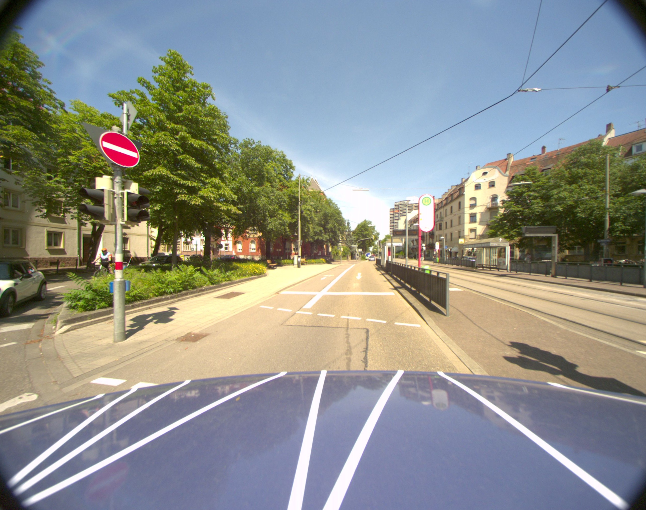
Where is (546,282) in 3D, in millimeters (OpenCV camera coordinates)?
(14411, 1604, 14732)

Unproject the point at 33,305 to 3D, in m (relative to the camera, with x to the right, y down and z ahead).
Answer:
(-9.62, 1.57, 7.50)

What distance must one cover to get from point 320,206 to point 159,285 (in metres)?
32.8

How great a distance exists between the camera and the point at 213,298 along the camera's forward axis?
8728 millimetres

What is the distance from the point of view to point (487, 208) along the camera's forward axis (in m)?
47.4

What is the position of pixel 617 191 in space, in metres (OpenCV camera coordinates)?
(29.03, -6.51, 22.49)

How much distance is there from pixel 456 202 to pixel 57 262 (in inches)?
2669

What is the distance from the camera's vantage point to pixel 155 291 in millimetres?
7282

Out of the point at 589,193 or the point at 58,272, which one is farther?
the point at 589,193

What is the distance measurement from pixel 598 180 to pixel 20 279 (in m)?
43.9

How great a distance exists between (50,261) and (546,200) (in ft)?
171

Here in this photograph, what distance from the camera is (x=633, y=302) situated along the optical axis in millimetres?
8288

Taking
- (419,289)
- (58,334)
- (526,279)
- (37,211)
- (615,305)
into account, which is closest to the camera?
(58,334)

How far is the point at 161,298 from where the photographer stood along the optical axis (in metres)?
7.48

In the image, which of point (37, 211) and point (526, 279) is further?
point (37, 211)

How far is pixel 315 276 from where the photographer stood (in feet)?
56.9

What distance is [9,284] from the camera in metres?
6.15

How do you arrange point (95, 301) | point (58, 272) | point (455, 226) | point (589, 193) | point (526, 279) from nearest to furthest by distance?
point (95, 301) → point (526, 279) → point (58, 272) → point (589, 193) → point (455, 226)

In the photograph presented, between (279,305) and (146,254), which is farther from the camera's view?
(146,254)

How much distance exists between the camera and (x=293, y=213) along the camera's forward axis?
31388mm

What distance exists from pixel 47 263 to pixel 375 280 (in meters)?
29.1

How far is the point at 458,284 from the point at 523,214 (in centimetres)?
2499

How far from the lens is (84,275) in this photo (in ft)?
56.1
